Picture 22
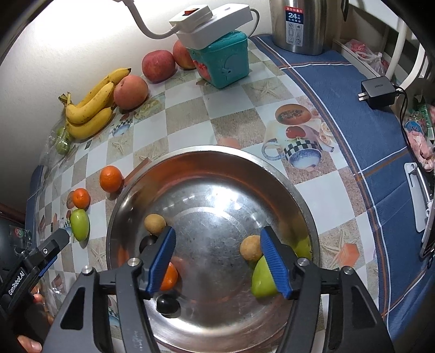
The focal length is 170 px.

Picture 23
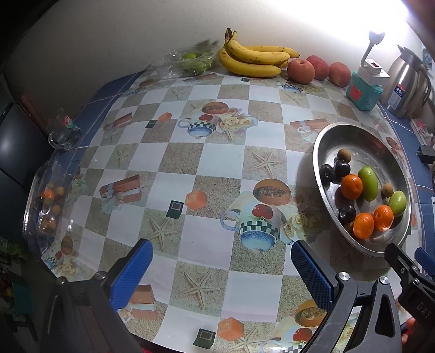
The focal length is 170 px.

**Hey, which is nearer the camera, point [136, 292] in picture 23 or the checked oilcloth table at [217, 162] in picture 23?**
point [136, 292] in picture 23

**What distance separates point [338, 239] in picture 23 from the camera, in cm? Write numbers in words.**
eighteen centimetres

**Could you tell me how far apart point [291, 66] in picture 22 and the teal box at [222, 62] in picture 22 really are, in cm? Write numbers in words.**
fifteen centimetres

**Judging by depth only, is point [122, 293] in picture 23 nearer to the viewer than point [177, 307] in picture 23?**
yes

